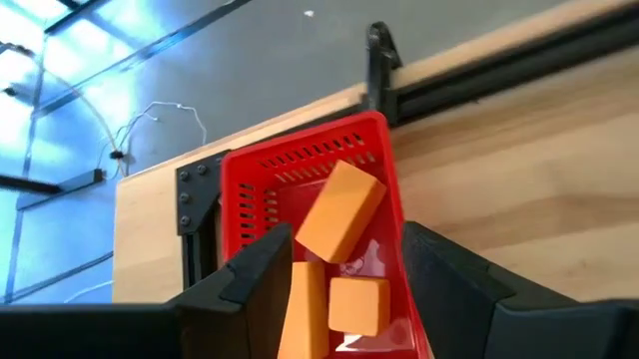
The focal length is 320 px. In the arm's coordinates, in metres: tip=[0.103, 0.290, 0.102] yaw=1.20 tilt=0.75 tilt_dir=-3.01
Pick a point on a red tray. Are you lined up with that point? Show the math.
Red tray: pixel (241, 179)
Going straight down, the gripper lands at: (410, 258)
Error right in the image ~ -0.106 m
Error up in the image ~ 0.055 m
Image right, in the arm's axes = (cos(yaw), sin(yaw)) = (cos(1.20), sin(1.20)) = (0.362, 0.932)
Image up, in the arm's axes = (-sin(yaw), cos(yaw)) = (-0.932, 0.362)
Move = error right * image right + error up * image up = -0.106 * (0.362, 0.932) + 0.055 * (-0.932, 0.362) = (-0.090, -0.079) m
Goal = tip + move = (0.103, 0.290) + (-0.090, -0.079) = (0.013, 0.211) m
Distance to move = sqrt((-0.090)**2 + (-0.079)**2) = 0.120 m
Lined up (within 0.02 m)? 0.120 >= 0.02, so no
